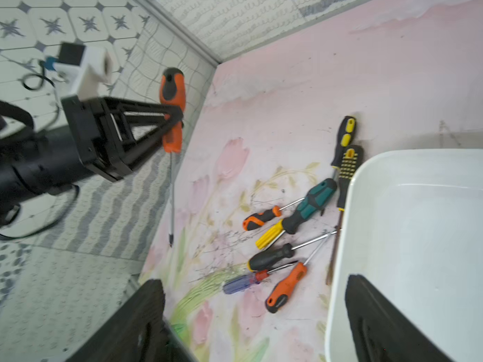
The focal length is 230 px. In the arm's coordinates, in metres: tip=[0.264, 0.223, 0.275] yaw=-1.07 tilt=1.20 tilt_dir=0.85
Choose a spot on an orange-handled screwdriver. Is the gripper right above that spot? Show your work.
Orange-handled screwdriver: at (284, 289)
Going straight down, the gripper lands at: (410, 317)
Gap right in the image ≈ -0.151 m
Gap up in the image ≈ 0.035 m
Image right, in the arm's axes = (cos(yaw), sin(yaw)) = (cos(-1.07), sin(-1.07)) = (0.480, -0.877)
Image up, in the arm's axes = (-sin(yaw), cos(yaw)) = (0.877, 0.480)
Move = gap right × image right + gap up × image up = -0.151 × (0.480, -0.877) + 0.035 × (0.877, 0.480) = (-0.042, 0.149) m
Goal = tip + move = (0.264, 0.223) + (-0.042, 0.149) = (0.222, 0.372) m
Distance to move = √((-0.042)² + 0.149²) = 0.155 m
Lined up (within 0.02 m)? 0.155 ≥ 0.02, so no
